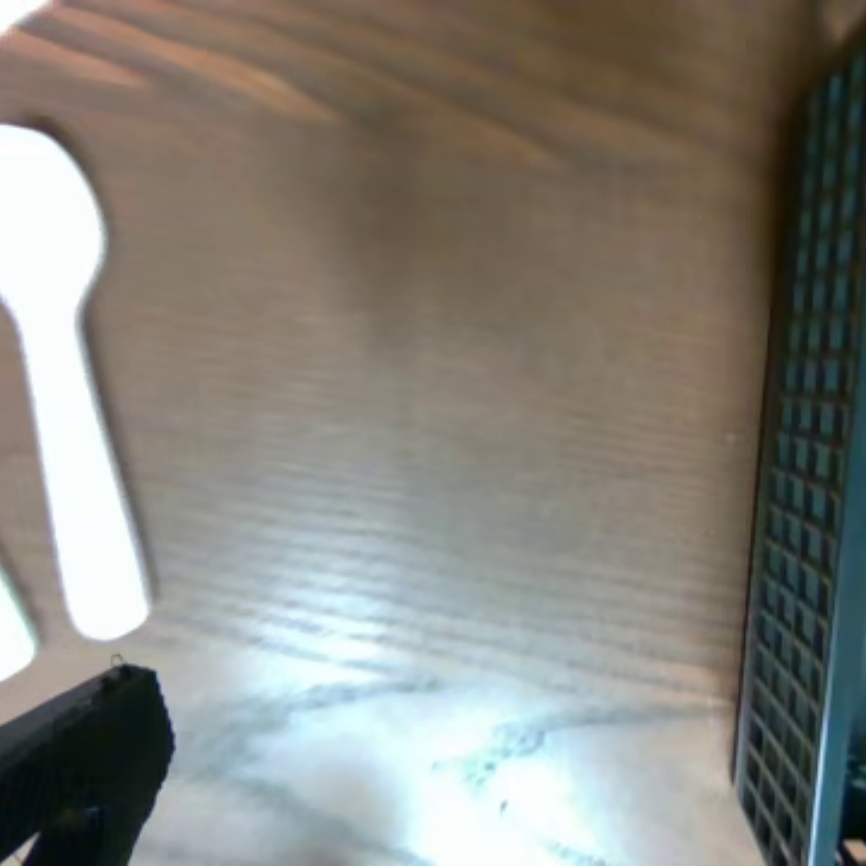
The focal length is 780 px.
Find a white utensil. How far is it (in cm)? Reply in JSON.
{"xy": [30, 205], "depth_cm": 24.5}
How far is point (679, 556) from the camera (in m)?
0.280
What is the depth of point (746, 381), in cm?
27.7
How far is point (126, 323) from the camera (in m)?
0.254
